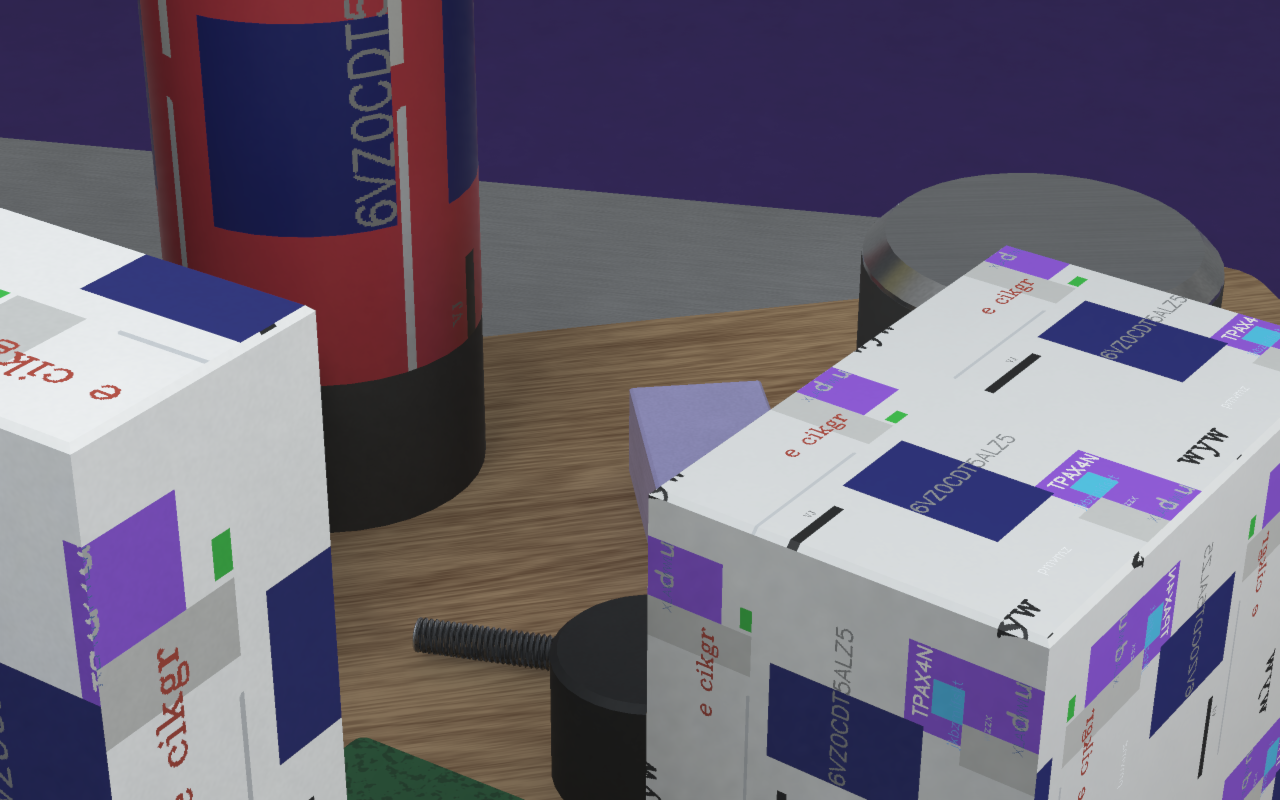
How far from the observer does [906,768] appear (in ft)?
1.00

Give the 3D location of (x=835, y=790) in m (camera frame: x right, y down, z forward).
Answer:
(0.025, 0.049, 0.313)

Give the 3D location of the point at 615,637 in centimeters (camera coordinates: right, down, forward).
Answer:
(-0.5, 4.8, 50.2)

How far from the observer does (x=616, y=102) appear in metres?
2.83

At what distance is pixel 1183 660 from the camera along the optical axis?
32.4 centimetres

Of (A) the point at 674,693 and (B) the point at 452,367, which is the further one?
(B) the point at 452,367

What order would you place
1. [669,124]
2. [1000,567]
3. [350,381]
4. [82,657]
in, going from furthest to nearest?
[669,124]
[350,381]
[1000,567]
[82,657]

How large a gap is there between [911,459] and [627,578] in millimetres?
265

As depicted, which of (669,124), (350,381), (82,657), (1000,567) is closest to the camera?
(82,657)

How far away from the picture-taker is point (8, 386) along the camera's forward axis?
26.4 cm

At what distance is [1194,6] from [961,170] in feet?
2.04

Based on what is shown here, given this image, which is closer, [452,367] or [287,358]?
[287,358]

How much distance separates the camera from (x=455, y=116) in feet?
1.86

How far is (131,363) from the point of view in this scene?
0.27m

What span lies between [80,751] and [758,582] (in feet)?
0.28

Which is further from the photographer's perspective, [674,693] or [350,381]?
[350,381]

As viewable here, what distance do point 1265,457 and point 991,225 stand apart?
0.14 m

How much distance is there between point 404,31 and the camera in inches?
21.45

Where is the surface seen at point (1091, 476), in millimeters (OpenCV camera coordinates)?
(57, 10, 316)

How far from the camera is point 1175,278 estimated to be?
442 millimetres

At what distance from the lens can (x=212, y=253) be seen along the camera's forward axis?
1.861ft

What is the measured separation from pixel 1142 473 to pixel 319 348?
0.29 metres

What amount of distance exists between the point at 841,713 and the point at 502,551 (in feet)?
0.94
